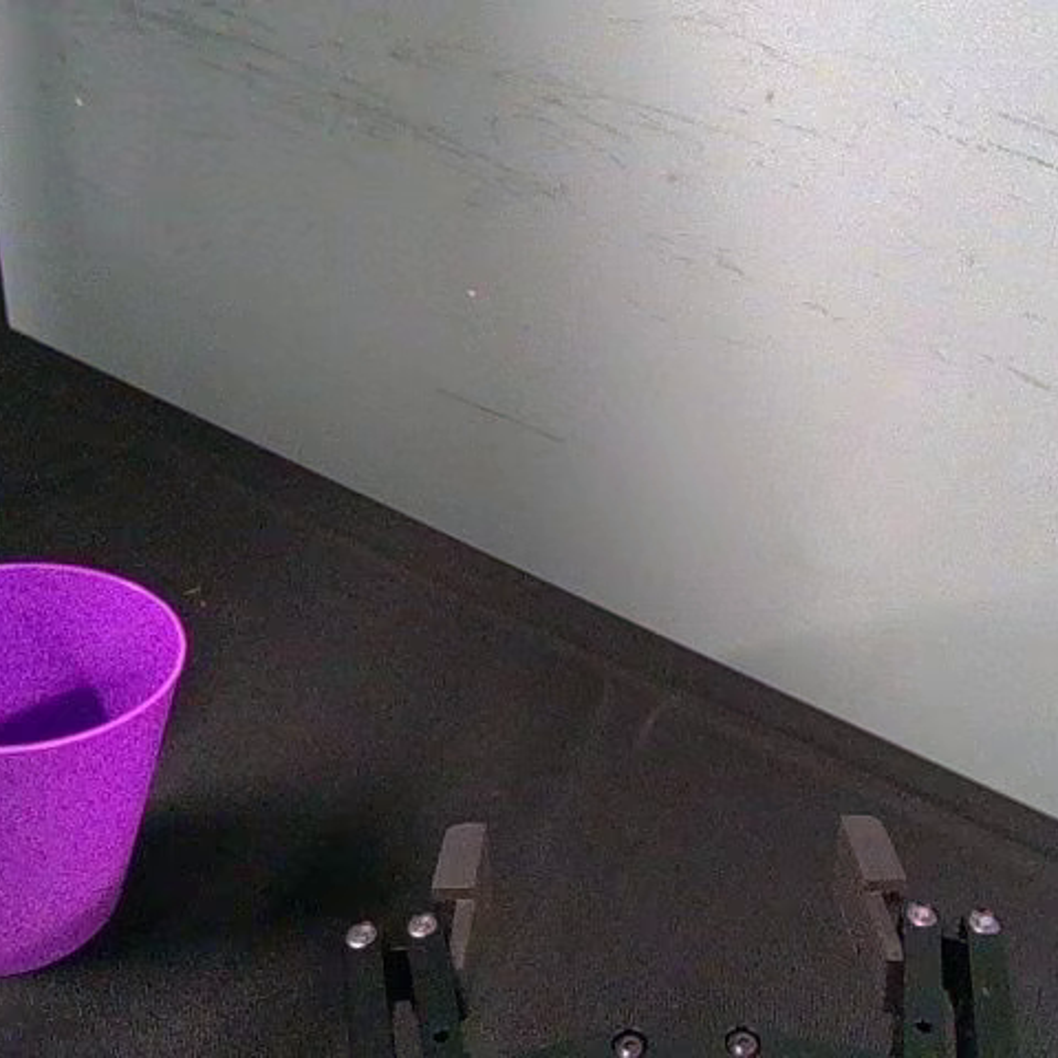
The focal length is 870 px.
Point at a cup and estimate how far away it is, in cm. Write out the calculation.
Position in the image: (38, 671)
Endpoints: (41, 565), (41, 966)
Span in pixels = 966 − 565 = 401 px
Real span ≈ 9.9 cm
Distance from the camera = focal length × real span / span in pixels = 870 × 9.9 / 401 = 21.5 cm
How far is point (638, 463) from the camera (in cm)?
72.0
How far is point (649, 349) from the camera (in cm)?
68.1
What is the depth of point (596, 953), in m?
0.271
